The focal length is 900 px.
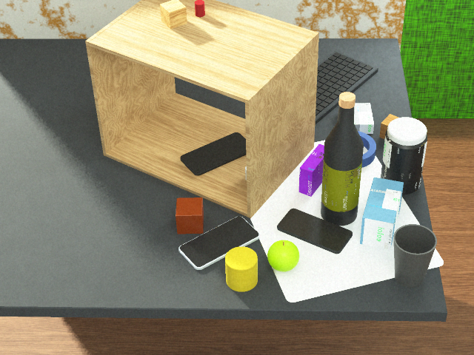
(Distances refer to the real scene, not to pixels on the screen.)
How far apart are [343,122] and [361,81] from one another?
52.7cm

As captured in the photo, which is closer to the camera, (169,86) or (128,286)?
(128,286)

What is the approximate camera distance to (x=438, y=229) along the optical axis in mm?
3132

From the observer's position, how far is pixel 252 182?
5.928 ft

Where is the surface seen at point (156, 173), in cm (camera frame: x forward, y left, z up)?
(196.6, 17.6, 0.9)

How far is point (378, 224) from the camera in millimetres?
1753

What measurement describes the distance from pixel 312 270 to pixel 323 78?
0.625 m

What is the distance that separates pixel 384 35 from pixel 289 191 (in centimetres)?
65.1

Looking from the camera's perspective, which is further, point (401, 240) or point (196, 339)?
point (196, 339)

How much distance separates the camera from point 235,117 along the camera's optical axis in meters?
2.109

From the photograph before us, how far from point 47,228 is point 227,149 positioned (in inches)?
17.18

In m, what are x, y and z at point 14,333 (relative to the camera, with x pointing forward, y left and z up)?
(2.834, 0.701, -0.491)

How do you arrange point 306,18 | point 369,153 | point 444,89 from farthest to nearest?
point 444,89 → point 306,18 → point 369,153

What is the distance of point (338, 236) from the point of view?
1.810m

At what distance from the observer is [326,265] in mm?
1762

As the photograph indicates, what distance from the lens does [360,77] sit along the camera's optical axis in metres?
2.204

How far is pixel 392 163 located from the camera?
185.8cm

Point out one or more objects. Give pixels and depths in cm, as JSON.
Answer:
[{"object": "phone", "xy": [218, 242], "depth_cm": 180.4}, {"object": "block", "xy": [173, 13], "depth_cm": 183.5}]
